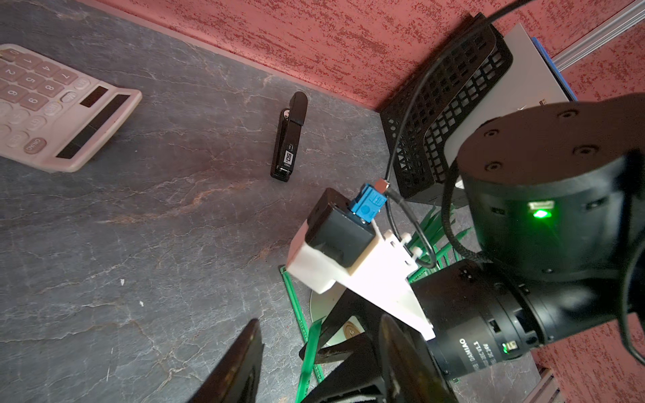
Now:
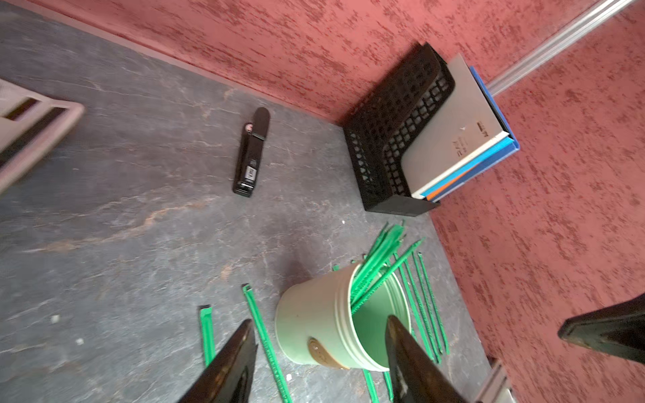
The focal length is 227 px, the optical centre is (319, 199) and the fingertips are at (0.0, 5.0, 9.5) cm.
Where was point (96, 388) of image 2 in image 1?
[155, 346]
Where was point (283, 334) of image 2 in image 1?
[317, 317]
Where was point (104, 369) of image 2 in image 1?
[161, 330]
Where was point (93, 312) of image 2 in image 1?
[151, 279]
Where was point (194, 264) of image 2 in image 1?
[235, 243]
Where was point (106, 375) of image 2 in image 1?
[163, 335]
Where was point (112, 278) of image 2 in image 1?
[166, 251]
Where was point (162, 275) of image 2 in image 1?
[208, 251]
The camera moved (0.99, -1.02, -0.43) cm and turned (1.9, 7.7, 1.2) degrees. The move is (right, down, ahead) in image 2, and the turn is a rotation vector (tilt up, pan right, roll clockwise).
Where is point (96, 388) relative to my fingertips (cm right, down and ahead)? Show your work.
Match in image 1: (155, 346)
Lens distortion: small
With the camera's turn undone = (155, 346) rotated by (-1.9, -7.7, -1.2) degrees = (102, 380)
Shift in y = 380 - 388 = -8 px, too small to triangulate
Depth: about 20.8 cm
Right of the camera: about -20.5 cm
Down from the camera: about 16.2 cm
Offset = (right, down, depth) - fingertips = (-20.5, 16.2, 20.8) - (0.0, 5.0, 9.5) = (-20.5, 11.2, 11.3) cm
Between the fingers? no
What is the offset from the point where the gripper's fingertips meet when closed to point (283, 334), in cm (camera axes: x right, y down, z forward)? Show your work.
Match in image 1: (317, 317)
Lens distortion: small
With the camera's turn undone = (317, 317) rotated by (-1.9, -7.7, -1.2) degrees = (289, 328)
Shift in x = 289 - 283 = 6 px, too small to triangulate
Depth: about 31.2 cm
Right of the camera: about -5.0 cm
Down from the camera: about 17.4 cm
Offset = (right, down, depth) - fingertips = (-5.0, 17.4, 31.2) - (0.0, 5.0, 9.5) = (-5.0, 12.4, 21.7) cm
Between the fingers? no
